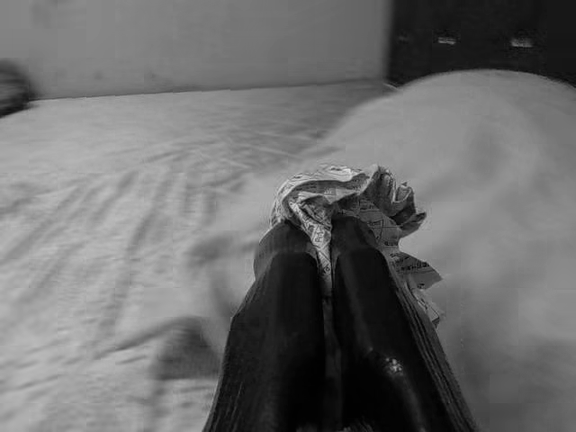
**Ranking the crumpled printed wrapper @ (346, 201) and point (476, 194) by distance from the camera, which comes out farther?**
point (476, 194)

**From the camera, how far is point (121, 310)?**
13.6 inches

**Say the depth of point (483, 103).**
11.6 inches

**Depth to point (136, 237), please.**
18.2 inches

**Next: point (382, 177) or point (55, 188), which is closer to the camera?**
point (382, 177)

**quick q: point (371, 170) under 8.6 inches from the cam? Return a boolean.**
true

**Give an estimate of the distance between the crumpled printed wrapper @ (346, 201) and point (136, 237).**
16.7 inches

